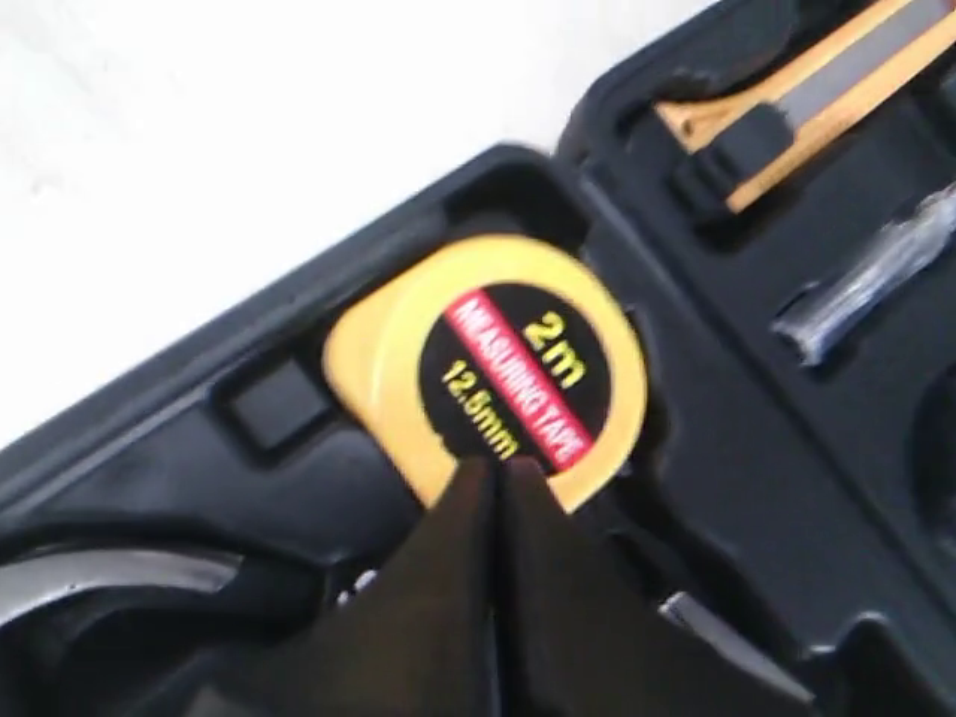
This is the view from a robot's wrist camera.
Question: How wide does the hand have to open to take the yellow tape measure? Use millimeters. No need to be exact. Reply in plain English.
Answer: Somewhere near 55 mm.

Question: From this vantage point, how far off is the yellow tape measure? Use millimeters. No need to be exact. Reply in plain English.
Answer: That's 140 mm.

